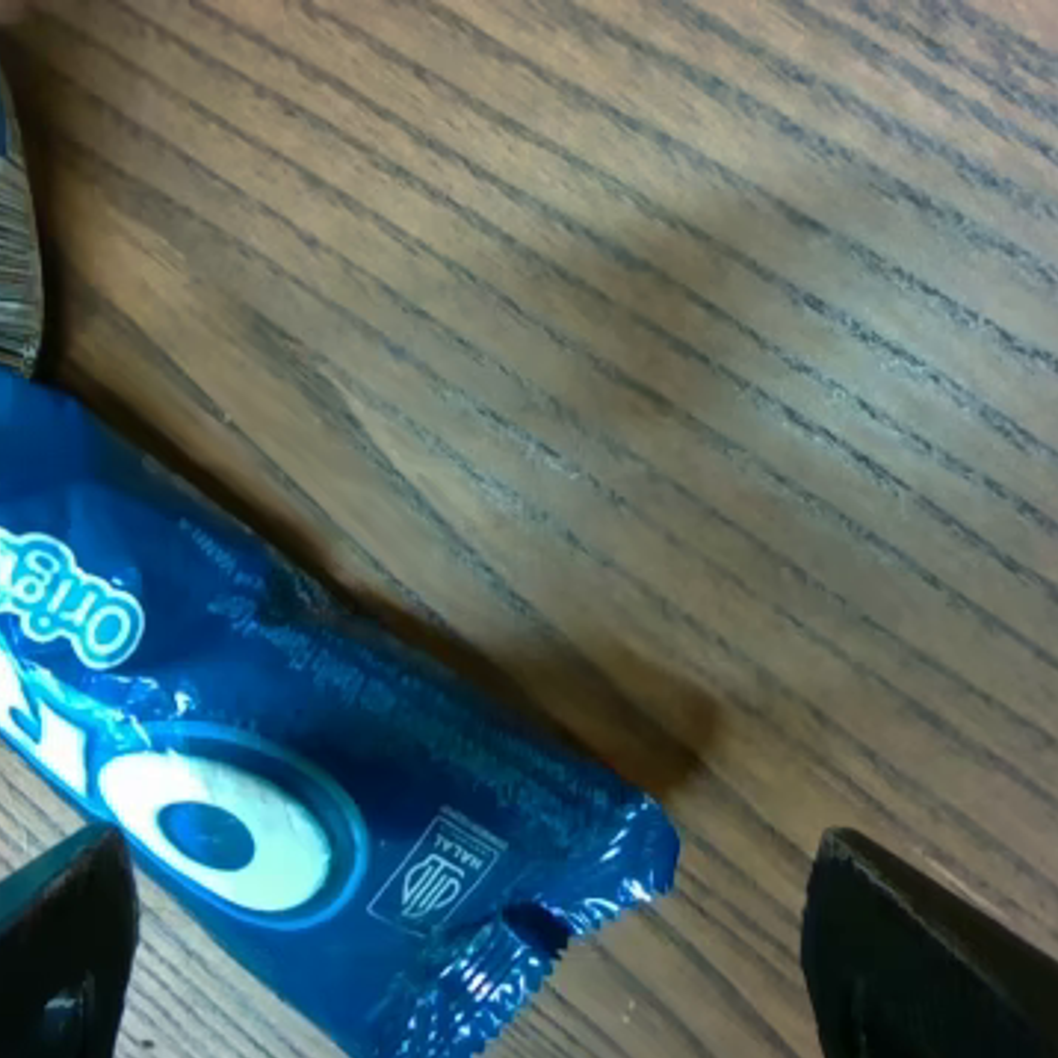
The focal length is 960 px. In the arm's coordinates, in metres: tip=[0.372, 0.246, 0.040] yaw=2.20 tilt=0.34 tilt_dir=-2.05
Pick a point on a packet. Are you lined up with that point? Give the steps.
Packet: at (391, 843)
Where the gripper would land: (492, 793)
Error right in the image ≈ -0.011 m
Error up in the image ≈ -0.005 m
Image right, in the arm's axes = (cos(yaw), sin(yaw)) = (cos(2.20), sin(2.20)) = (-0.589, 0.808)
Image up, in the arm's axes = (-sin(yaw), cos(yaw)) = (-0.808, -0.589)
Move = error right · image right + error up · image up = -0.011 · (-0.589, 0.808) + (-0.005) · (-0.808, -0.589) = (0.011, -0.006) m
Target = tip + move = (0.372, 0.246) + (0.011, -0.006) = (0.383, 0.240) m
Distance to move = √(0.011² + (-0.006)²) = 0.013 m
Lined up (within 0.02 m)? 0.013 < 0.02, so yes
